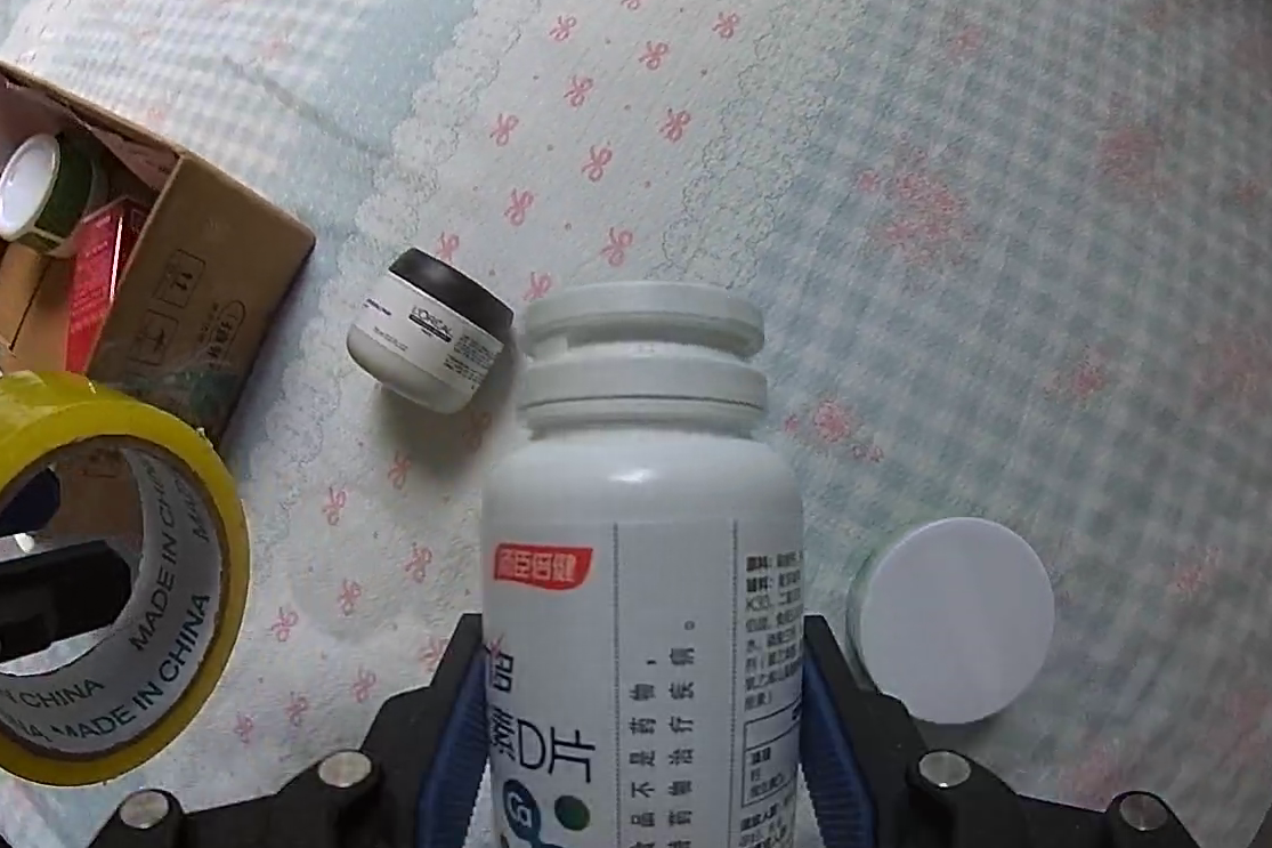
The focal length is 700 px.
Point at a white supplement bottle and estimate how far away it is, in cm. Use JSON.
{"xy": [639, 530], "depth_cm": 8.3}
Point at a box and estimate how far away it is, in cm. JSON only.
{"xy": [215, 323], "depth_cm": 26.7}
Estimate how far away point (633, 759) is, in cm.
8.2
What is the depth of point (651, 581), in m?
0.083
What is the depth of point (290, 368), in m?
0.300
